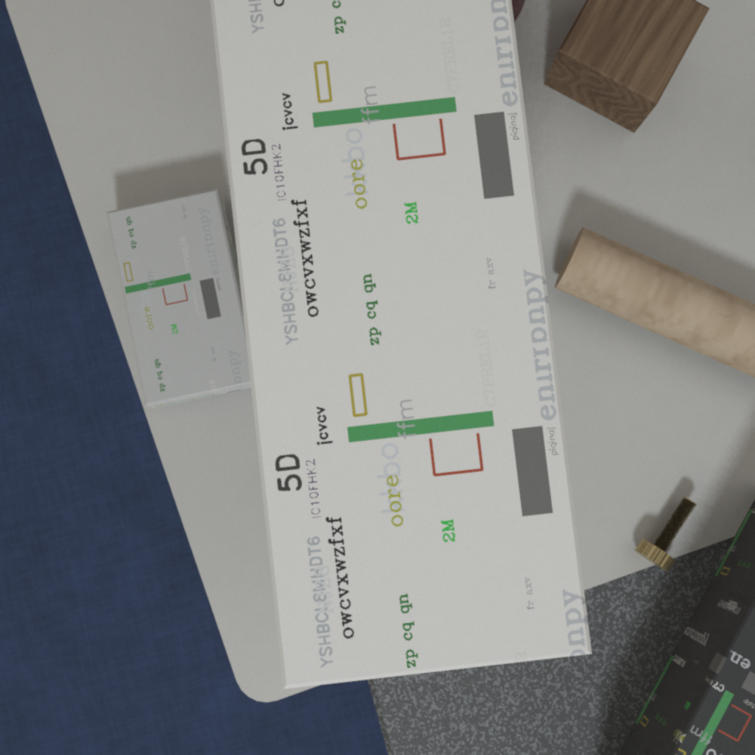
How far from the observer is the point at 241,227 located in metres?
0.24

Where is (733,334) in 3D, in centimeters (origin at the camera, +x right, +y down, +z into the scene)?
(12.8, -1.5, 43.3)

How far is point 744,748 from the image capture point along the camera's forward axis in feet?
1.29

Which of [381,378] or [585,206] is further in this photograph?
[585,206]

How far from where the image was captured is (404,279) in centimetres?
23.7

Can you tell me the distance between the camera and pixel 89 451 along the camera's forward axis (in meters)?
1.29

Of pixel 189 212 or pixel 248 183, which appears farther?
pixel 189 212

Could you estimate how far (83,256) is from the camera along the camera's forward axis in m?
1.30

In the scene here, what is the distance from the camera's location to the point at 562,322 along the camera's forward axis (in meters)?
0.46

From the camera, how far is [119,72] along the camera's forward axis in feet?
1.52

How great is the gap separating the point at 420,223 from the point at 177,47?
0.26 metres

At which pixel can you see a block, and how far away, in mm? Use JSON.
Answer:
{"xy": [624, 55], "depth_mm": 425}

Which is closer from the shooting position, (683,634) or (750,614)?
(750,614)

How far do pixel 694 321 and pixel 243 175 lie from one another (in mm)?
241

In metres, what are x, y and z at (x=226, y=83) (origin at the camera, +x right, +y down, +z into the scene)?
(-0.030, -0.058, 0.240)

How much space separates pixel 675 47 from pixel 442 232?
0.743 ft

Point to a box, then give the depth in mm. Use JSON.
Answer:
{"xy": [398, 337], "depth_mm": 236}

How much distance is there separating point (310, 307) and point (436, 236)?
2.8 cm

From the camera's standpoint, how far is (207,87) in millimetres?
464
